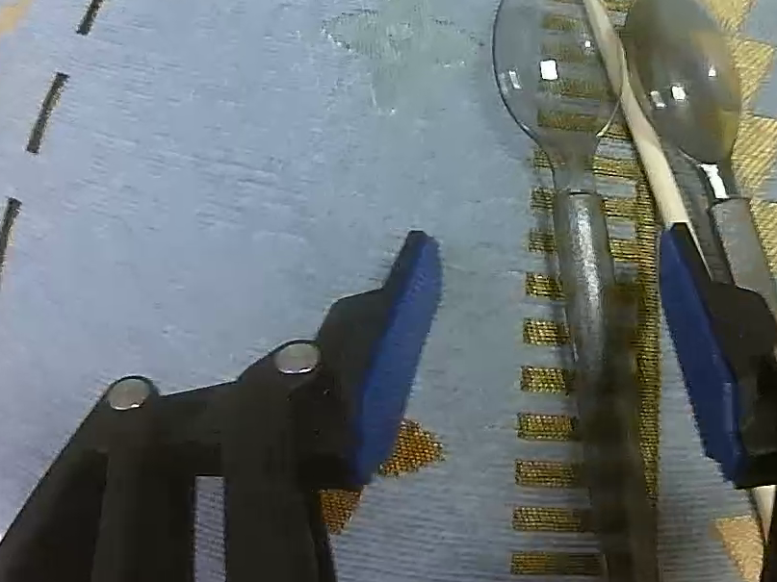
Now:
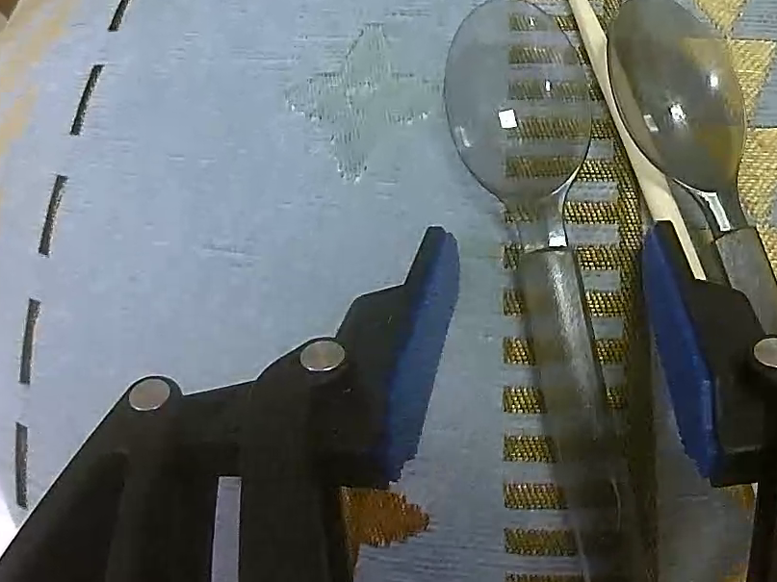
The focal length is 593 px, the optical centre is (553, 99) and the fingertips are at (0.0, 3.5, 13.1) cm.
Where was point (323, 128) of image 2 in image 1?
[361, 60]
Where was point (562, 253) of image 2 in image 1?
[587, 198]
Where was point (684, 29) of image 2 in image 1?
[696, 23]
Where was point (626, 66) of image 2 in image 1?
[641, 48]
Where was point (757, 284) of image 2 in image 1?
[747, 251]
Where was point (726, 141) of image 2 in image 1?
[725, 124]
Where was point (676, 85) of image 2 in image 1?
[684, 69]
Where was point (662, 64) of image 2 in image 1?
[674, 50]
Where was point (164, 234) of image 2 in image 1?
[175, 145]
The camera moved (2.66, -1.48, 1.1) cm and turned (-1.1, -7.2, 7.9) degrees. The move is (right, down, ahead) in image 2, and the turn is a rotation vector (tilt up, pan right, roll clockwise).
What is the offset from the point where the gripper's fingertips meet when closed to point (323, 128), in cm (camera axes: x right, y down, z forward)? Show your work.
Match in image 1: (361, 60)
Lens distortion: small
Without the rotation = (361, 60) rotated by (1.1, 7.2, -7.9) degrees = (436, 71)
Shift in x = 436 - 323 = 113 px
Pixels from centre = 436 - 553 = -117 px
Depth = (focal length × move right - pixels from centre × move ahead) / shift = (593 × 2.66 - (-117) × 1.1) / 113 = (1577.38 - (-128.7)) / 113 = 1706.08 / 113 = 15.1 cm
Right of the camera ≈ -6.2 cm
Down from the camera ≈ 0.8 cm
From the fingertips = (right, down, depth) - fingertips = (-6.2, 0.8, 15.1) - (0.0, 3.5, 13.1) = (-6.2, -2.7, 2.0) cm
Between the fingers? no
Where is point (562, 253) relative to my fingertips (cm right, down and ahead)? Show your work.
Match in image 1: (587, 198)
Lens distortion: small
Without the rotation = (587, 198) rotated by (1.1, 7.2, -7.9) degrees = (675, 177)
Shift in x = 675 - 562 = 113 px
Pixels from centre = 675 - 553 = 122 px
Depth = (focal length × move right - pixels from centre × move ahead) / shift = (593 × 2.66 - 122 × 1.1) / 113 = (1577.38 - 134.2) / 113 = 1443.18 / 113 = 12.8 cm
Right of the camera = (x - centre x) × depth / focal length = (562 - 553) × 12.8 / 593 = 0.2 cm
Down from the camera = (y - centre y) × depth / focal length = (253 - 99) × 12.8 / 593 = 3.3 cm
From the fingertips = (right, down, depth) - fingertips = (0.2, 3.3, 12.8) - (0.0, 3.5, 13.1) = (0.2, -0.2, -0.3) cm
Between the fingers? yes
